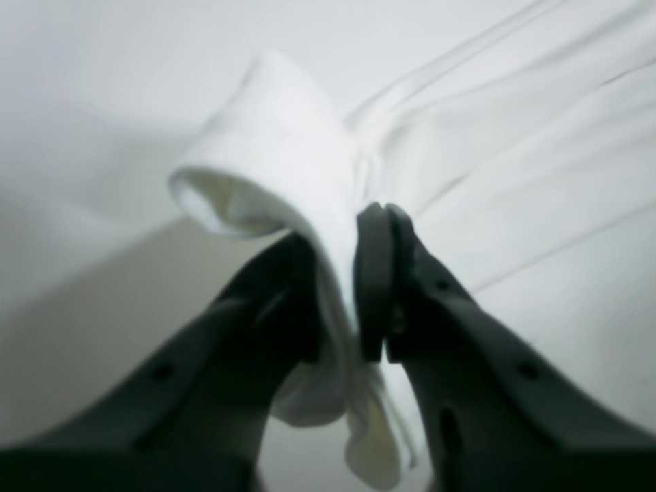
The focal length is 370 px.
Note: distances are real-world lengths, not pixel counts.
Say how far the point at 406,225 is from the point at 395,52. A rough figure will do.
17 centimetres
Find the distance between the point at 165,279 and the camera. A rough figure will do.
24 centimetres
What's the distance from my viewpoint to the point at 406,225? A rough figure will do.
10 centimetres
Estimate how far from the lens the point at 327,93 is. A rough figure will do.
24 centimetres
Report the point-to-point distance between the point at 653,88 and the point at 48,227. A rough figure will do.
40 centimetres
